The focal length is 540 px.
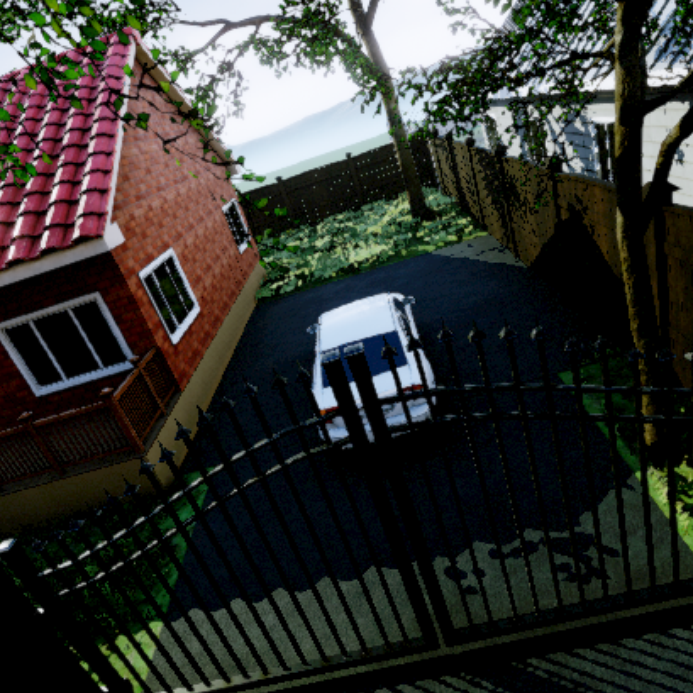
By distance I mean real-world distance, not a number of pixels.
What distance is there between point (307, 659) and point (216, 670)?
0.96m

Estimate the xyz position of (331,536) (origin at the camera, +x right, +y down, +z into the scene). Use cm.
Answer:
(-18, 223, 623)

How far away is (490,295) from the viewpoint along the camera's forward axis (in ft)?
37.1

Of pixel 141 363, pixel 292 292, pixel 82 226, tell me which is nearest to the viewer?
pixel 82 226

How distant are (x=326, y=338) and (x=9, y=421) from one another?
251 inches

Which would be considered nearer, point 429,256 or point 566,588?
point 566,588

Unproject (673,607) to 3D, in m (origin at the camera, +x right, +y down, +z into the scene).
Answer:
(2.70, 2.16, 4.32)

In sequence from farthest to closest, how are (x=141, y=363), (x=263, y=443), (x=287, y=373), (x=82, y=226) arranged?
(x=287, y=373) → (x=141, y=363) → (x=82, y=226) → (x=263, y=443)

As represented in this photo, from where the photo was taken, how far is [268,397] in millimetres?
10164

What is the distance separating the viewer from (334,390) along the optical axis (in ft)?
11.6

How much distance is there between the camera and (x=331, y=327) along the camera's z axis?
27.0ft

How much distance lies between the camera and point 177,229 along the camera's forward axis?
11.9 m

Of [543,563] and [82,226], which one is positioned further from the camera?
[82,226]

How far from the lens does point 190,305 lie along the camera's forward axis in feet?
37.4

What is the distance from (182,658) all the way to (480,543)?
328 centimetres

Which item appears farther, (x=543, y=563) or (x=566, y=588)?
(x=543, y=563)

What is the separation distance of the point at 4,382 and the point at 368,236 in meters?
12.9

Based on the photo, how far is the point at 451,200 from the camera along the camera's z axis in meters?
21.3

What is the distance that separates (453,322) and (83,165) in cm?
706

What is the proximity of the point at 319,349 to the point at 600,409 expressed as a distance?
3847mm

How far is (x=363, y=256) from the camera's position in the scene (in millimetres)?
16907

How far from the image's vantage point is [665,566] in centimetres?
465

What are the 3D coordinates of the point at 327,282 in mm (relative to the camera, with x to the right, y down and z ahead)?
(-548, -1876, 16244)
